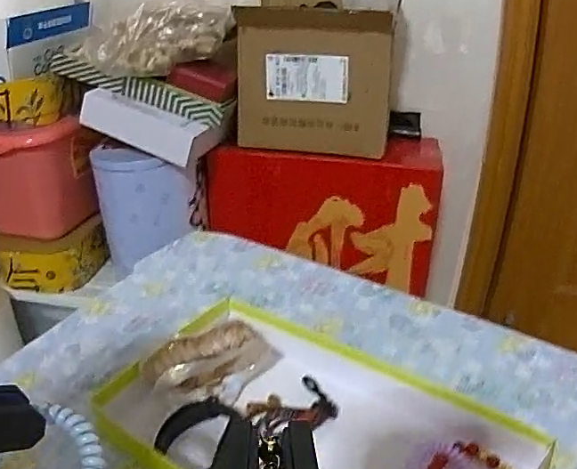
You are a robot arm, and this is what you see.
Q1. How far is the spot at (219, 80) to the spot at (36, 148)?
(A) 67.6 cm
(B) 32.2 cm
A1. (B) 32.2 cm

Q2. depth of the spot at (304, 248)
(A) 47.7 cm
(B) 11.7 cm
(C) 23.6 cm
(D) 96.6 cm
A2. (D) 96.6 cm

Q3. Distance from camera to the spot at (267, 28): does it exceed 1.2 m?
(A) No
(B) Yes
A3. (A) No

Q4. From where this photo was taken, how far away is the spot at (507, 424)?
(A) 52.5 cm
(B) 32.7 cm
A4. (B) 32.7 cm

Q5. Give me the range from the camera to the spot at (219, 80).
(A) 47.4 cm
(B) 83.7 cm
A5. (B) 83.7 cm

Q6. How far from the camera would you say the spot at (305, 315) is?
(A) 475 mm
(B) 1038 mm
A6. (A) 475 mm

